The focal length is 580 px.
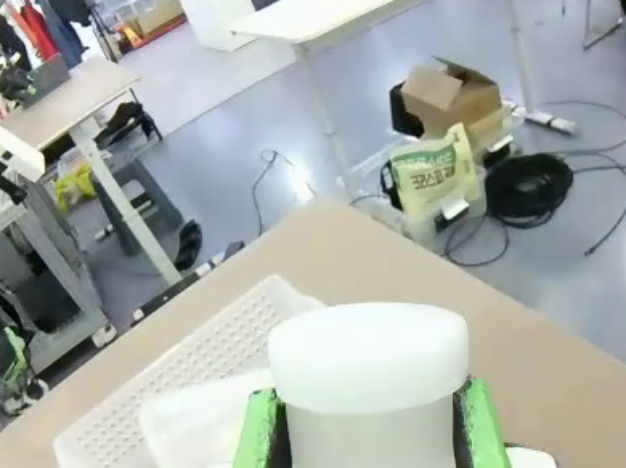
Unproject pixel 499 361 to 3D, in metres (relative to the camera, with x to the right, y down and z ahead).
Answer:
(0.166, 0.112, 0.489)

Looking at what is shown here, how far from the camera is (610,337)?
1472 millimetres

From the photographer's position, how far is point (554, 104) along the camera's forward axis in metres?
2.53

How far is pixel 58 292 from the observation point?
2.43 meters

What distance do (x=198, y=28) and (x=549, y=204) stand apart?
15.010 ft

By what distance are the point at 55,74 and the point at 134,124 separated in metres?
1.46

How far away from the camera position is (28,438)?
65.6 cm

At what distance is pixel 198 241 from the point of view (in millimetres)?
2712

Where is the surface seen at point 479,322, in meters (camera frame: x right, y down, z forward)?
(0.158, 0.084, 0.534)

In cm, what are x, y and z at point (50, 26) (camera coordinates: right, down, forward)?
(-156.7, -125.2, 307.7)

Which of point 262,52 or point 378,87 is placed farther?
point 262,52

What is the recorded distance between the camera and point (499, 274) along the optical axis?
182.7cm

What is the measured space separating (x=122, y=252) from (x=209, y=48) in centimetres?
315.3

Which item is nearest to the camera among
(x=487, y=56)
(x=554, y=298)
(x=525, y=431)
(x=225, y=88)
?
(x=525, y=431)

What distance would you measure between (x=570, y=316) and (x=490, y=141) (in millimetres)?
809

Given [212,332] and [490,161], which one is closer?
[212,332]

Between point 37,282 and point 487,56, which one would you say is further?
point 487,56

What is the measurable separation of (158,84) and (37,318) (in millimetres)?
3312

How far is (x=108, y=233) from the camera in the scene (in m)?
3.25

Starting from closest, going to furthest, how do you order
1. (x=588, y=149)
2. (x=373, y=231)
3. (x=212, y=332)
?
(x=212, y=332), (x=373, y=231), (x=588, y=149)

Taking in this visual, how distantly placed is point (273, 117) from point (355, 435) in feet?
11.71

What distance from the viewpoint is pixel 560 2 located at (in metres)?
3.56

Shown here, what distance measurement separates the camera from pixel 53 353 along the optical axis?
235.9 centimetres
